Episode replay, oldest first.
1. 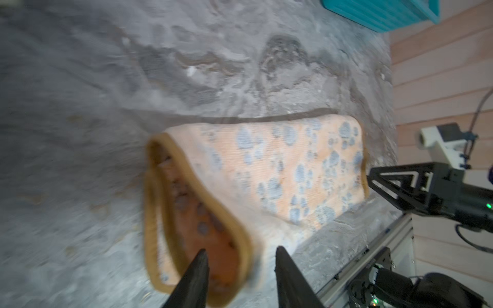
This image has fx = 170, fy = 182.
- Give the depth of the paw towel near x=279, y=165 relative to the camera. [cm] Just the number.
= 22.7
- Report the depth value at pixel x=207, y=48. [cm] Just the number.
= 20.4
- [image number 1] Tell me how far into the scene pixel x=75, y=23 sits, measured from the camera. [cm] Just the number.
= 14.3
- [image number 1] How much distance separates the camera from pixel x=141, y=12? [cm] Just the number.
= 16.9
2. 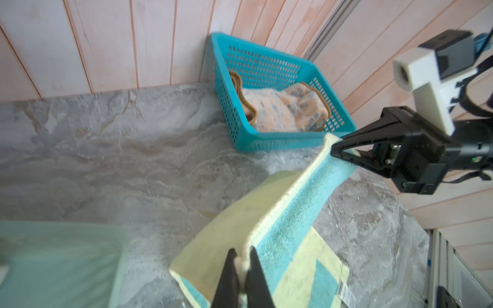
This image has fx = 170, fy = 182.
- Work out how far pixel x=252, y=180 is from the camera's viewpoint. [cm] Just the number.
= 36.3
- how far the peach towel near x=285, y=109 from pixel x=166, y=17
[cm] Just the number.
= 33.7
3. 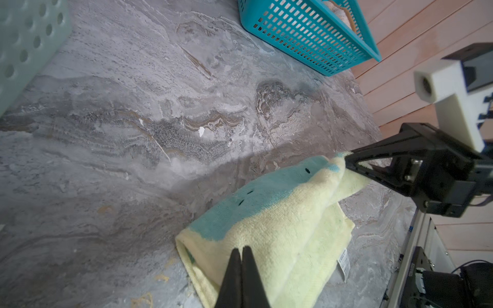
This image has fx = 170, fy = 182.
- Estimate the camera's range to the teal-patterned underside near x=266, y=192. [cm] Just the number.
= 17.4
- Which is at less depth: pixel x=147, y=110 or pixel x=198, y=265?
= pixel x=198, y=265
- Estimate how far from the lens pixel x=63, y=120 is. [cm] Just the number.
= 14.0
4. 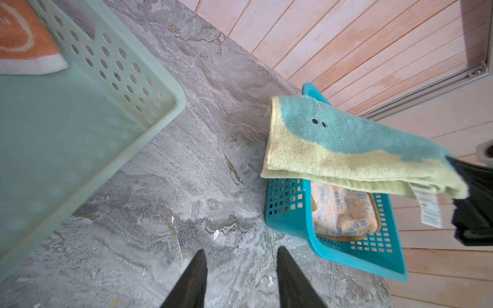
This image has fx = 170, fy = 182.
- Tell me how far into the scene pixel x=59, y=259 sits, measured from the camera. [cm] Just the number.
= 14.3
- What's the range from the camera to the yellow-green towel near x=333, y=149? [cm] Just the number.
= 23.7
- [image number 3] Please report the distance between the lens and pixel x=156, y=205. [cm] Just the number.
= 15.7
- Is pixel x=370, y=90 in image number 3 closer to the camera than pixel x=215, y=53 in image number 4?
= no
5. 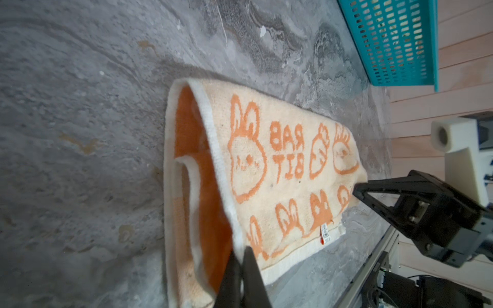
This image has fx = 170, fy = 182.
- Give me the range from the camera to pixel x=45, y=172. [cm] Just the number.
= 7.5
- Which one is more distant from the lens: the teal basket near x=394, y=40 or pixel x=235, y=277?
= teal basket near x=394, y=40
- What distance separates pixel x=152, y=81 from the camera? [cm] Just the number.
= 10.3
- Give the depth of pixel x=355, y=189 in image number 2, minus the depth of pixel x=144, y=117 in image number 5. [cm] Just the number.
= 39.9
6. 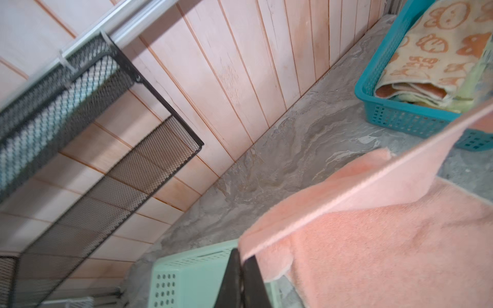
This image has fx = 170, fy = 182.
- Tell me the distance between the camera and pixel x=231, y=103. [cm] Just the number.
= 41.5
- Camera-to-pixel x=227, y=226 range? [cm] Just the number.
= 43.2
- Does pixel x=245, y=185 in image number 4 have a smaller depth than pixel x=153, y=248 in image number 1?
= no
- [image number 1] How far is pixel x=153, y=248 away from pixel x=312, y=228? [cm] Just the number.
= 21.0
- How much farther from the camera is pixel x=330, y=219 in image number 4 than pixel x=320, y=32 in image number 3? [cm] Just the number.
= 5.2
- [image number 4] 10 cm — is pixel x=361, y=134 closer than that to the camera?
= no
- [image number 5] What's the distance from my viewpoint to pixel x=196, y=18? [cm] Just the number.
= 12.2
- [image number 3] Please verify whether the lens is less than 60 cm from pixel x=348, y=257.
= yes
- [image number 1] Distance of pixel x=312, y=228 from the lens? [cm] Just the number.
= 25.4
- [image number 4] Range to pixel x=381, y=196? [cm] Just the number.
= 40.7
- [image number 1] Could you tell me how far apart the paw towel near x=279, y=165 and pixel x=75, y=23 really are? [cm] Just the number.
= 23.5
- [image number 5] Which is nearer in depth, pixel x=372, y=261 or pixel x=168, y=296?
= pixel x=168, y=296
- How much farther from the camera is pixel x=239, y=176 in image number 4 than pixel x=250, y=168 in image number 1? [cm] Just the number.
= 8.6
